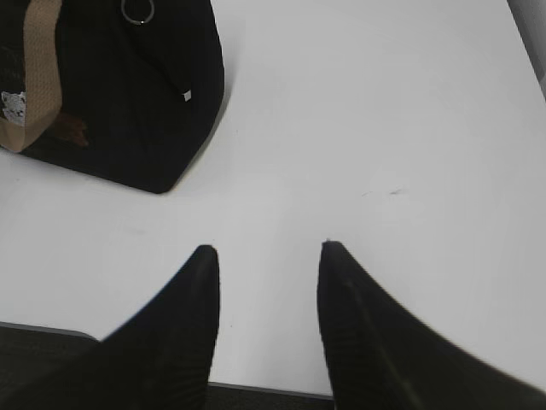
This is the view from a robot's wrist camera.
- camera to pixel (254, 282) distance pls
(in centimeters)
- Approximately 34.5 cm.
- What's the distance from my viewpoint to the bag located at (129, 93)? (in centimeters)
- Roughly 31.5 cm from the viewpoint.
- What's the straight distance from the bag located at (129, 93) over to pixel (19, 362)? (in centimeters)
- Straight line: 21.2 cm.
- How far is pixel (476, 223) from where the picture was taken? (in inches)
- It's 14.7 in away.
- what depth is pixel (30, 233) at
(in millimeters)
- 372 mm, roughly.
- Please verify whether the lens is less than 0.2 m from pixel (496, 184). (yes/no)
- no
